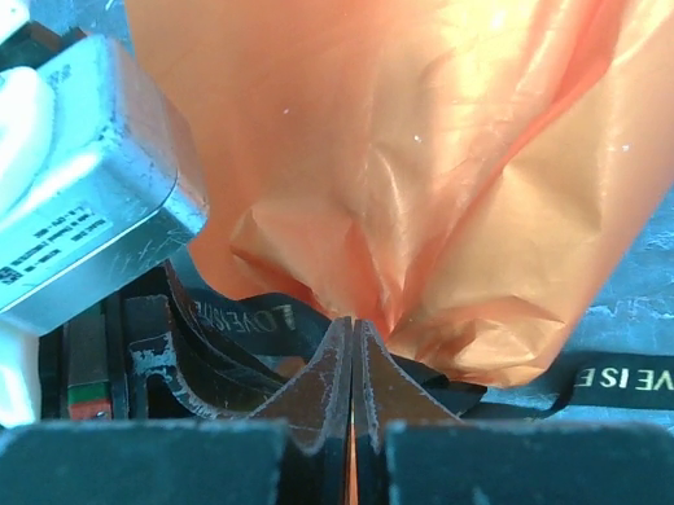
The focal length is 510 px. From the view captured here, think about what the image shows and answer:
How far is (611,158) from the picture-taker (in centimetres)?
12.6

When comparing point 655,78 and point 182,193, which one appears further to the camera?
point 655,78

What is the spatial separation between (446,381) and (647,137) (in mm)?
105

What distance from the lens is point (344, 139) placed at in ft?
0.644

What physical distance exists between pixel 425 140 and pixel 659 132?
0.268 ft

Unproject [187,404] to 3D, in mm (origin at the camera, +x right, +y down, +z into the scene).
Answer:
(-37, 38, 127)

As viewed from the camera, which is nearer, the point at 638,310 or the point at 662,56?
the point at 662,56

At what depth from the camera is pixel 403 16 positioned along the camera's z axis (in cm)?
17.6

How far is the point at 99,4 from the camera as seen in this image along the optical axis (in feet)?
0.812

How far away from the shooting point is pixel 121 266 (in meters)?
0.091

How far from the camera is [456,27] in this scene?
17.2 centimetres

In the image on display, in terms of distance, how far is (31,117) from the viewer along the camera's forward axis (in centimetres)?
7.6

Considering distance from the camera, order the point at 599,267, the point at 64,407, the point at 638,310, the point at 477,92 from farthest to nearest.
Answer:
the point at 638,310 > the point at 477,92 > the point at 599,267 > the point at 64,407

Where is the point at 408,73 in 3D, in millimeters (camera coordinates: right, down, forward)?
(26, -65, 182)

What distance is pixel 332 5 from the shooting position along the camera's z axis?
0.585 ft

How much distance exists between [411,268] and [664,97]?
4.27 inches

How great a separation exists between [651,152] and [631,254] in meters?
0.110

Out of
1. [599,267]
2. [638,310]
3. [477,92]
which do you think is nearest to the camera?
[599,267]

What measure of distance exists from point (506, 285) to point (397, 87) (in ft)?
0.272

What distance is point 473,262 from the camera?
0.520 ft

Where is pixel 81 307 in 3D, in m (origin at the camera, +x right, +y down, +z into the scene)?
(-0.047, 0.010, 0.095)

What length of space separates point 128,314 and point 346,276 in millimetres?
97

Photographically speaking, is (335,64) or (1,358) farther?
(335,64)
